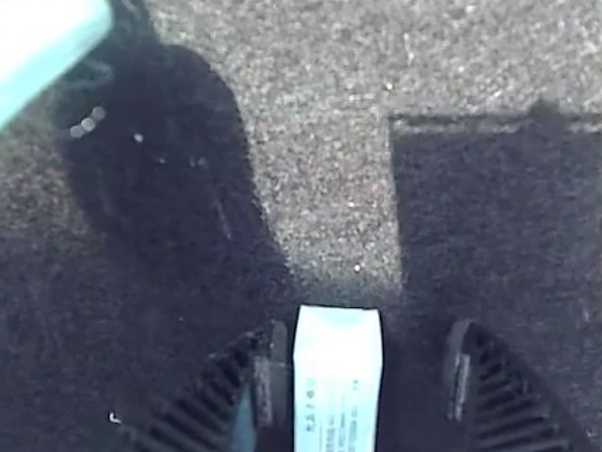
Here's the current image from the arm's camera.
1. Please tell me the depth of point column 259, row 152 as seen from the camera. Roughly is fine.
4 in
2. Distance between point column 82, row 69 and point column 14, row 359 please
Roughly is fine.
3 in
3. Estimate depth: point column 137, row 26. Roughly is fine.
4 in
4. depth from camera for point column 128, row 276
Roughly is fine.
5 in
5. Along the viewing direction, how far away is point column 151, row 171? Roughly is fine.
5 in
6. If I'm looking through this camera, how far away is point column 14, row 359? Roughly is fine.
6 in
